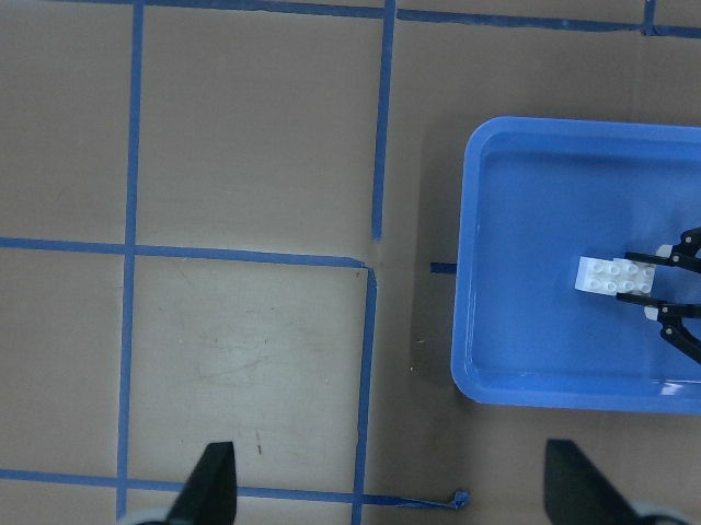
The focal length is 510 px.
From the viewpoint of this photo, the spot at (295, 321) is 506 millimetres away.
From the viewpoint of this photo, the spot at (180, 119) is 495 millimetres away.
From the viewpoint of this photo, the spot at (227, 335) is 508 millimetres away.
